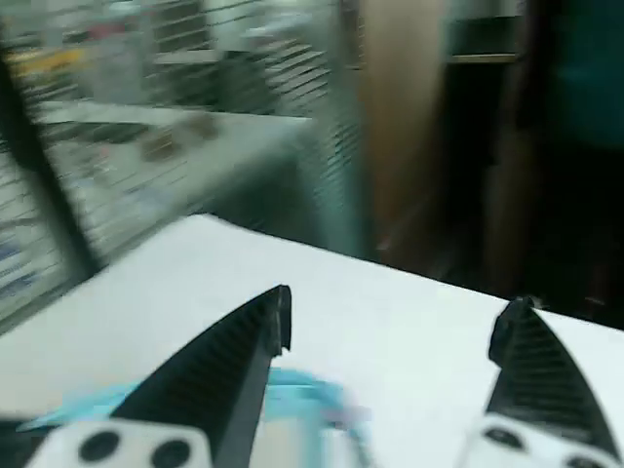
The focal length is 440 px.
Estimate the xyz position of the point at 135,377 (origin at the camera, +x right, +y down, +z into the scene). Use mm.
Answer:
(-204, 157, 484)

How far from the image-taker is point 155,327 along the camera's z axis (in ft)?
1.80

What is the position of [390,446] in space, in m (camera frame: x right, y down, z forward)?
(0.059, 0.180, 0.376)

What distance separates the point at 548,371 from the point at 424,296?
0.44 meters

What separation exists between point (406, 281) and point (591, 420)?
1.570 feet

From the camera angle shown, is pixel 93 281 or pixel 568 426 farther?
pixel 93 281

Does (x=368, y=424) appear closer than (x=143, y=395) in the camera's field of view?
No

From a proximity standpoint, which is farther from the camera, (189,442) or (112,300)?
(112,300)

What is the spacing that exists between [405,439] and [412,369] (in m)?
0.08

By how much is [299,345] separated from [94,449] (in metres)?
0.43

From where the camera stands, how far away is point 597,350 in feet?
1.39

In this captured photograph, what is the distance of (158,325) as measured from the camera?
0.55 m

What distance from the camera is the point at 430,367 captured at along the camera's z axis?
1.435ft

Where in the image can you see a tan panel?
[409, 128]

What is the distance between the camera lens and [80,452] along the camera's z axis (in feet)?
0.23

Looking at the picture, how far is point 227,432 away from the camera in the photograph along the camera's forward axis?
8.2cm

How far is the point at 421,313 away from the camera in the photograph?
1.644 feet

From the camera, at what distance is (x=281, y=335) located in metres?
0.13
